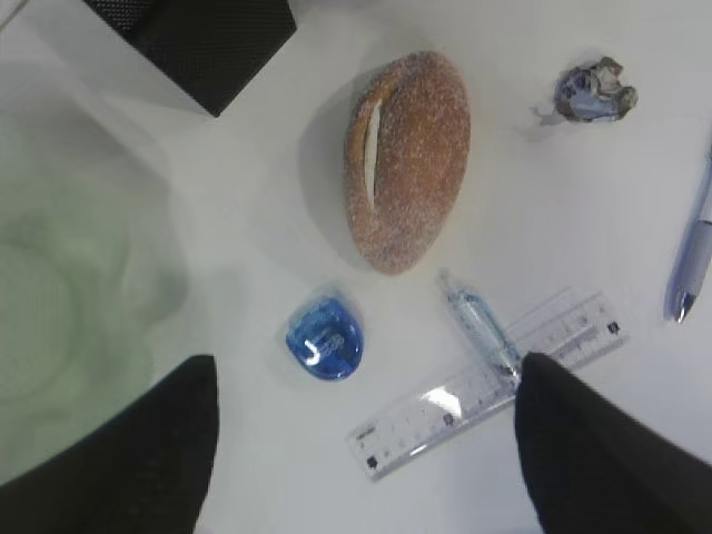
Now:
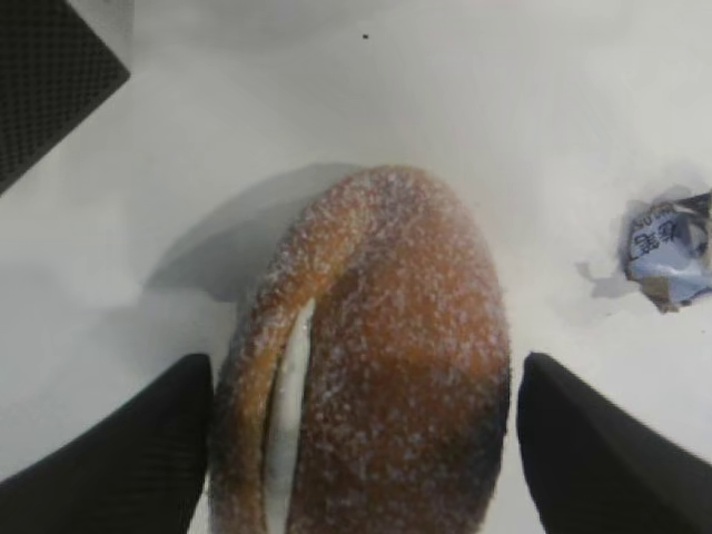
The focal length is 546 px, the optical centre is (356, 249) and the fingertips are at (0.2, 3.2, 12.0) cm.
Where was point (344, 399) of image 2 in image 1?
[393, 130]
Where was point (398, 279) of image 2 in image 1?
[414, 85]
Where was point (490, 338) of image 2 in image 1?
[454, 106]
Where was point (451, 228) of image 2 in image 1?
[440, 67]
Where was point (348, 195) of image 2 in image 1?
[397, 62]
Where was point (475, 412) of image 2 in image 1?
[446, 132]
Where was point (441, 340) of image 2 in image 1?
[431, 105]
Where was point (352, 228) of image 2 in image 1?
[398, 73]
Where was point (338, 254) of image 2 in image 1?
[391, 82]
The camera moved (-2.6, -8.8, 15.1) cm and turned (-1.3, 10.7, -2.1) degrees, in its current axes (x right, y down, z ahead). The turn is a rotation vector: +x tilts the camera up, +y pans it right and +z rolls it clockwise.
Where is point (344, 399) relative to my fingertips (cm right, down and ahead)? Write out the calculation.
In image 1: (393, 130)
Lens distortion: small
Without the rotation = (393, 130) rotated by (1.3, -10.7, 2.1) degrees = (295, 116)
Shift in y = 116 - 399 = -283 px
Pixels from centre = 116 - 249 = -133 px
Depth = (focal length × move down - pixels from centre × move ahead) / shift = (546 × (-8.8) - (-133) × 15.1) / (-283) = (-4804.8 - (-2008.3)) / (-283) = -2796.5 / (-283) = 9.9 cm
Right of the camera = (x - centre x) × depth / focal length = (344 - 356) × 9.9 / 546 = -0.2 cm
Down from the camera = (y - centre y) × depth / focal length = (399 - 249) × 9.9 / 546 = 2.7 cm
Offset = (right, down, depth) - fingertips = (-0.2, 2.7, 9.9) - (0.2, 3.2, 12.0) = (-0.4, -0.5, -2.1) cm
Between the fingers? maybe
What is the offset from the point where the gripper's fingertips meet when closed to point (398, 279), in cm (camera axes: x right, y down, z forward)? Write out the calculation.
In image 1: (414, 85)
Lens distortion: small
Without the rotation = (414, 85) rotated by (1.3, -10.7, 2.1) degrees = (318, 72)
Shift in y = 72 - 279 = -207 px
Pixels from centre = 72 - 249 = -177 px
Depth = (focal length × move down - pixels from centre × move ahead) / shift = (546 × (-8.8) - (-177) × 15.1) / (-207) = (-4804.8 - (-2672.7)) / (-207) = -2132.1 / (-207) = 10.3 cm
Right of the camera = (x - centre x) × depth / focal length = (398 - 356) × 10.3 / 546 = 0.8 cm
Down from the camera = (y - centre y) × depth / focal length = (279 - 249) × 10.3 / 546 = 0.6 cm
Offset = (right, down, depth) - fingertips = (0.8, 0.6, 10.3) - (0.2, 3.2, 12.0) = (0.6, -2.6, -1.7) cm
Between the fingers? no
